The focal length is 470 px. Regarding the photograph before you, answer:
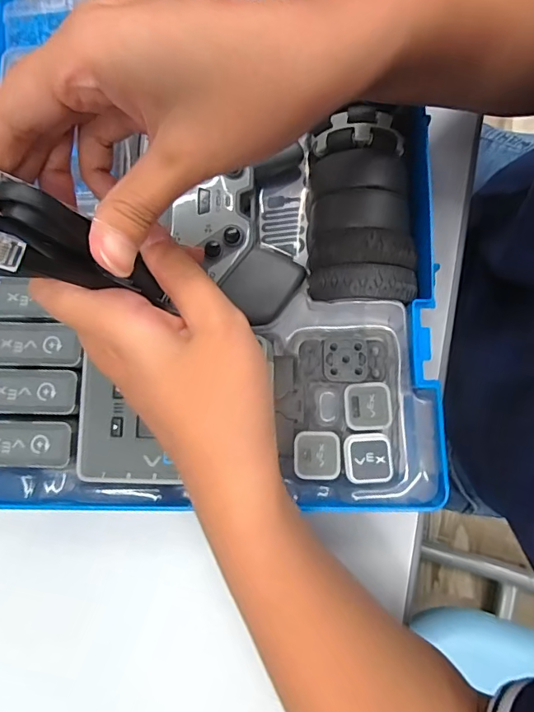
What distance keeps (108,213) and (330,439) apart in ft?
0.528

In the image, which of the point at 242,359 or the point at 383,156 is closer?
the point at 242,359

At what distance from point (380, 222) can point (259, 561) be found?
18.2cm

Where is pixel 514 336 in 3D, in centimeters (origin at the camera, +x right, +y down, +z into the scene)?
(14.1, -1.2, 26.6)

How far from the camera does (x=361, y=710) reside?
0.219 meters

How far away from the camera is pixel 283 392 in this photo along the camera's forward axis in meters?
0.275

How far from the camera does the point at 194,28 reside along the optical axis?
0.427 feet

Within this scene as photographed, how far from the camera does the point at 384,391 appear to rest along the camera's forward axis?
25.3 centimetres

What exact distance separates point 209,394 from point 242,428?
1.9 cm

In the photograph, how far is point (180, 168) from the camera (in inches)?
6.10

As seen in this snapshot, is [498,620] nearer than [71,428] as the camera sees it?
No

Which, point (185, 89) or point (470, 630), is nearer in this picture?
point (185, 89)

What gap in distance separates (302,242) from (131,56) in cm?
19.9

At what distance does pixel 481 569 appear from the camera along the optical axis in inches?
33.45

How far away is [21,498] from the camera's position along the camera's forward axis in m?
0.261

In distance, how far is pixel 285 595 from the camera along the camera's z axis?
0.673 ft

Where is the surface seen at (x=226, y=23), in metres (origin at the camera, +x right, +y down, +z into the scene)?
(-0.012, -0.099, 0.132)

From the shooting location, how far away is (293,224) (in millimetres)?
319

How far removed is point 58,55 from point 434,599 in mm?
987

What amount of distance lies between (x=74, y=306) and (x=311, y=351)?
0.136 m

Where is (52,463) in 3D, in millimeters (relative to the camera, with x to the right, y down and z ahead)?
(-112, 55, 259)

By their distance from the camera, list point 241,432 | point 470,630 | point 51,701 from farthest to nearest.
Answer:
point 470,630 > point 51,701 > point 241,432

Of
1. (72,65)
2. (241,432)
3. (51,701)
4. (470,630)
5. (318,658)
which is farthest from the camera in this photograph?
(470,630)
